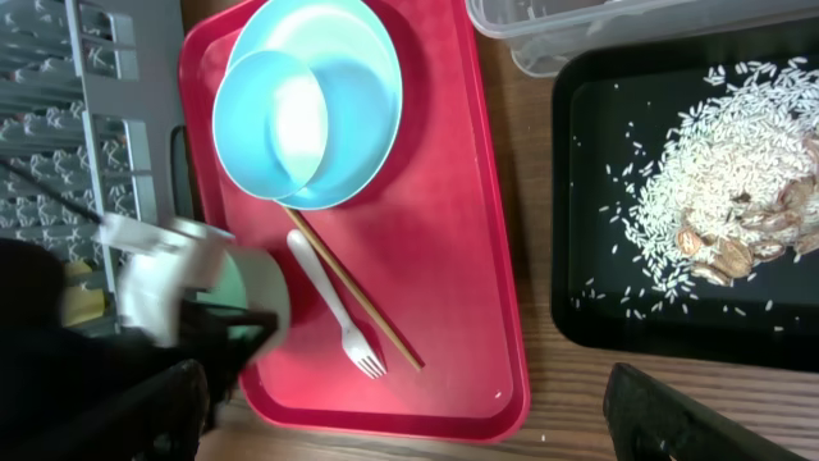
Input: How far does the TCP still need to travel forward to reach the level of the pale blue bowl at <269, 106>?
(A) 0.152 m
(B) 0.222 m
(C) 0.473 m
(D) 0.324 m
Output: D
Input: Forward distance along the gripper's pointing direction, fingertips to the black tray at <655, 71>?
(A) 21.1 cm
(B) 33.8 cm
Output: A
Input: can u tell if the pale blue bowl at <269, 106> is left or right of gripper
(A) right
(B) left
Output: B
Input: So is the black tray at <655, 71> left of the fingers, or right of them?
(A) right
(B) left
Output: A
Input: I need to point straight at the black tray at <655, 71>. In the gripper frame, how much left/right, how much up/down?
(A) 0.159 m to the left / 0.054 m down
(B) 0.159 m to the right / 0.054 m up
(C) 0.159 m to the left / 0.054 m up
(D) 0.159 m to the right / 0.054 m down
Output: B
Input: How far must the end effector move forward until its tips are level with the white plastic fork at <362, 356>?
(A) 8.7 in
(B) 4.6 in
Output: A
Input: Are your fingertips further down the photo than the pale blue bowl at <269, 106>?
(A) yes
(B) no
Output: A
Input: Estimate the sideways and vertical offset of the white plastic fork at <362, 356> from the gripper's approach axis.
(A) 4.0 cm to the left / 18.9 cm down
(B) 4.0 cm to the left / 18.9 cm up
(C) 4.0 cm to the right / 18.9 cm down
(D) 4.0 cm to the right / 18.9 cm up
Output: A
